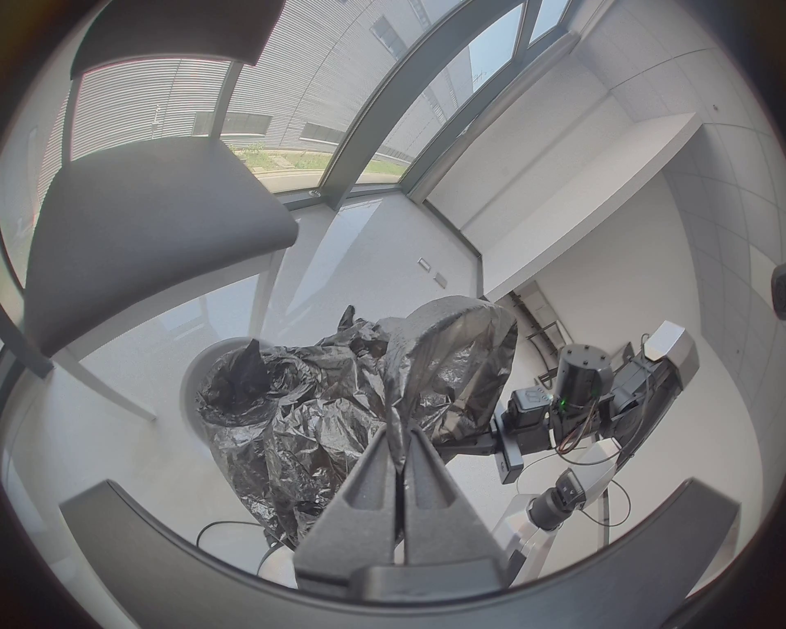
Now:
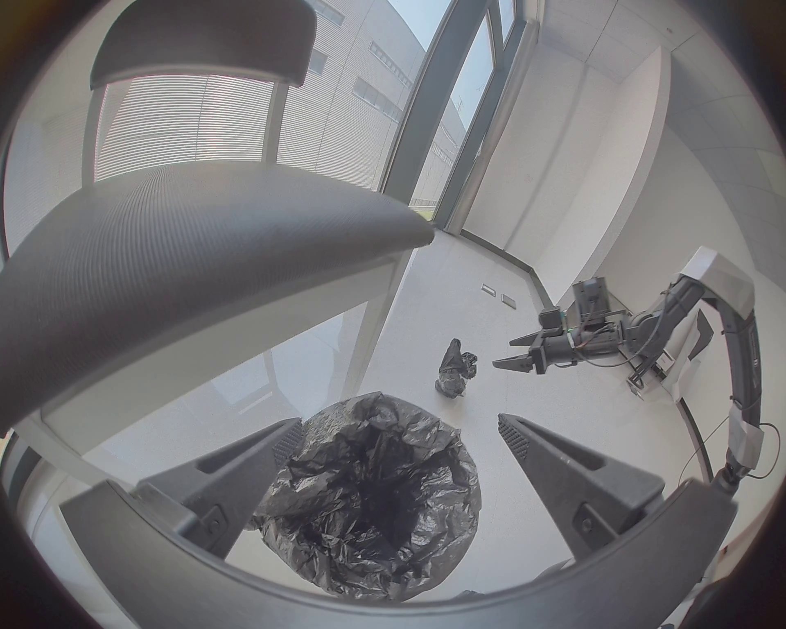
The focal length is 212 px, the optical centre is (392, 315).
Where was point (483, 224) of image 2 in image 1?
[448, 200]
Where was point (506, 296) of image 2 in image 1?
[440, 275]
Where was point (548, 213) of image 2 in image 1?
[513, 209]
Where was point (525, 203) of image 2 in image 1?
[493, 193]
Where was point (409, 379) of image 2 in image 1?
[315, 331]
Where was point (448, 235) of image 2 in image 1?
[410, 201]
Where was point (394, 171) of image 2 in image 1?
[359, 134]
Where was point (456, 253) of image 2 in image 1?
[409, 222]
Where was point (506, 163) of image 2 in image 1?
[488, 149]
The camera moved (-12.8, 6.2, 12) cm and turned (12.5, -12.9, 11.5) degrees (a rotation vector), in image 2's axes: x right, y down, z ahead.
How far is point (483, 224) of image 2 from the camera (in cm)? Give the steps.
Same point in image 1: (448, 200)
Lens distortion: too large to triangulate
Depth ≈ 245.0 cm
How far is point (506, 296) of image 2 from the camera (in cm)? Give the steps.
Same point in image 1: (440, 275)
Lens distortion: too large to triangulate
Depth ≈ 143.3 cm
